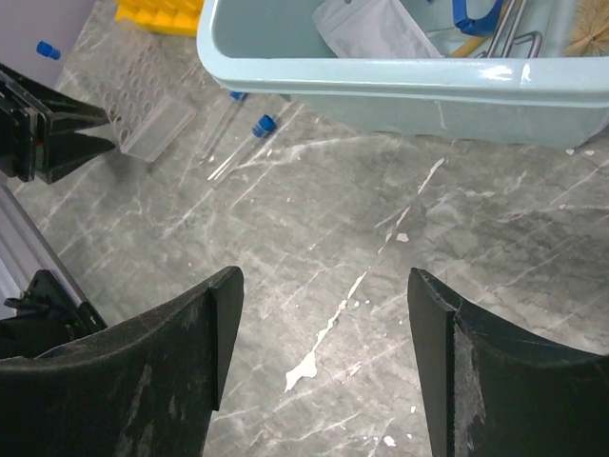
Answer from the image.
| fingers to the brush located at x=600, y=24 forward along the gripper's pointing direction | 0.131 meters |
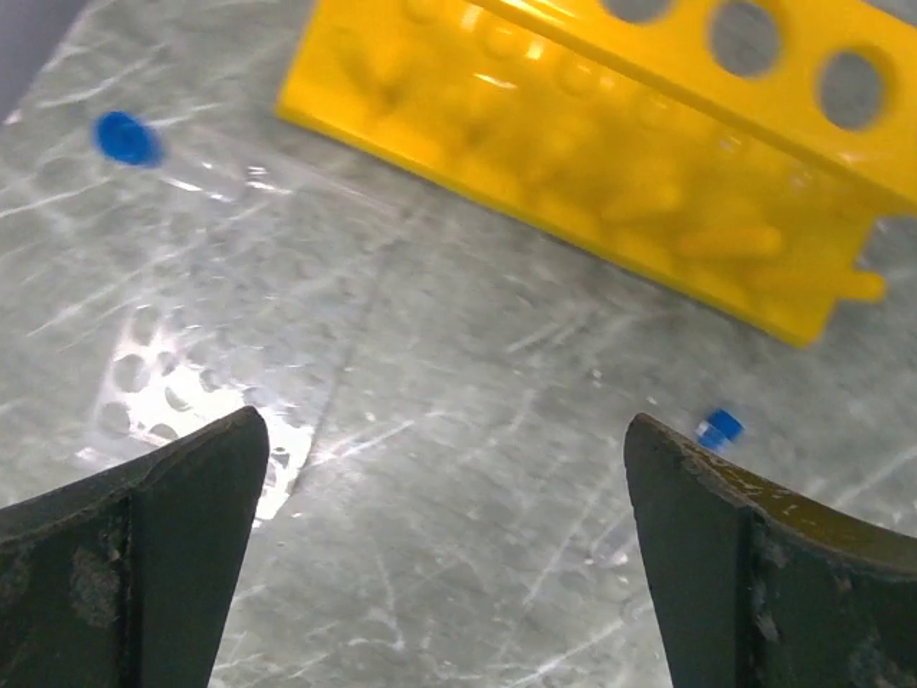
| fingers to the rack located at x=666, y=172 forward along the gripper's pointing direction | 0.121 meters |
